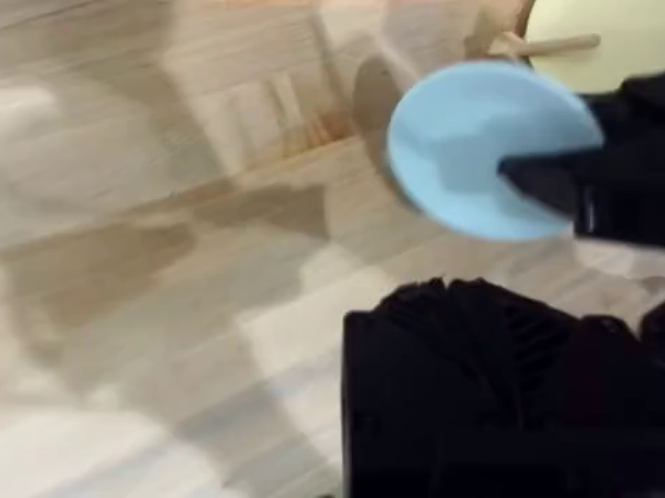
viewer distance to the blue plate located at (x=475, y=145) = 267 millimeters
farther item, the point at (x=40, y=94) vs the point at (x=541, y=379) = The point at (x=40, y=94)
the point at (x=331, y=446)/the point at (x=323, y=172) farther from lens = The point at (x=331, y=446)
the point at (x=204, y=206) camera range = 284 millimeters
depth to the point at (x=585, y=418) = 126 millimeters
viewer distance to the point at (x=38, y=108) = 233 millimeters
